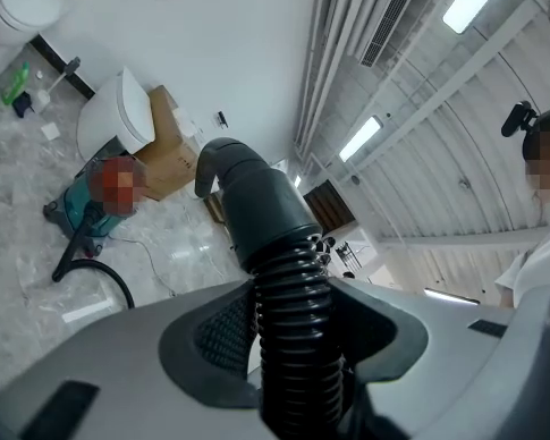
I wonder if the ribbed hose located at (294, 340) is further away from the camera than point (167, 83).
=> No
Which one is closer to the lens, point (399, 280) or point (176, 149), in this image?
=> point (176, 149)
From this vantage point, how far off is point (157, 262)? Measure in m. Digits only.
=> 1.18
